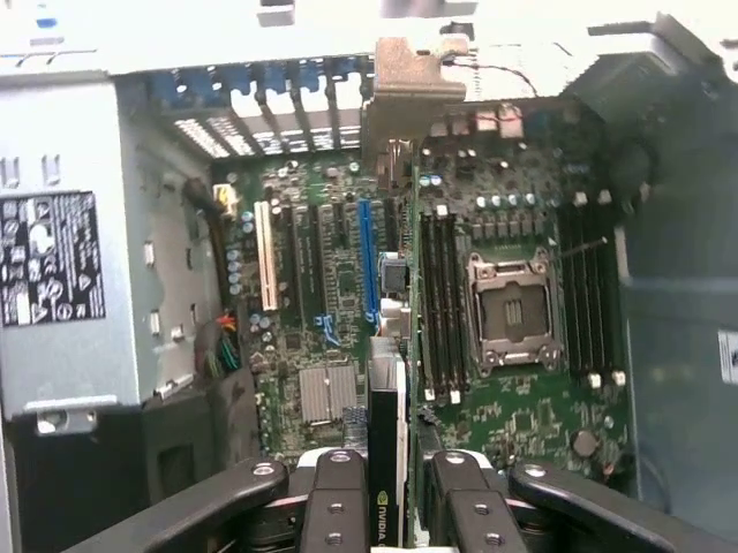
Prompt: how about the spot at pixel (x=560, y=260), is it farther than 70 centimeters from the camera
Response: Nope.

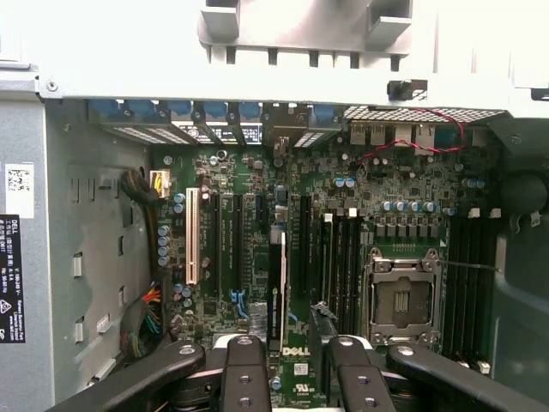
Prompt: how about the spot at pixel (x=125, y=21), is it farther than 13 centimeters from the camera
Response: Yep.

